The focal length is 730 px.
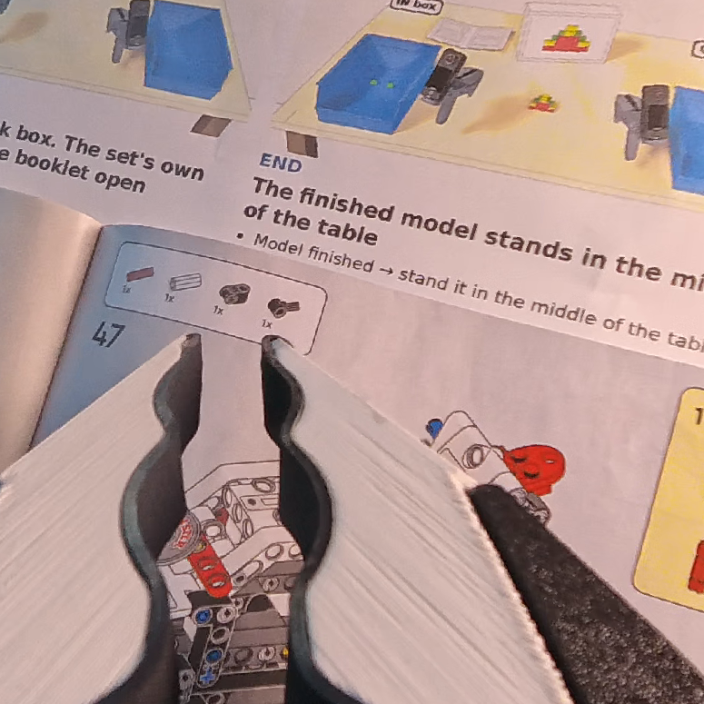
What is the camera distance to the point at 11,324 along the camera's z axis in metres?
0.17

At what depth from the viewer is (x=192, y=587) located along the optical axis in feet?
0.52

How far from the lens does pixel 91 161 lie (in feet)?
0.63

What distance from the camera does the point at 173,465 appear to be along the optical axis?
0.10 m

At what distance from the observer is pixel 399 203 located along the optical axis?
0.612 ft

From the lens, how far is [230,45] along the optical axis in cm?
19.9

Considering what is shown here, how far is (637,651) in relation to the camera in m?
0.08
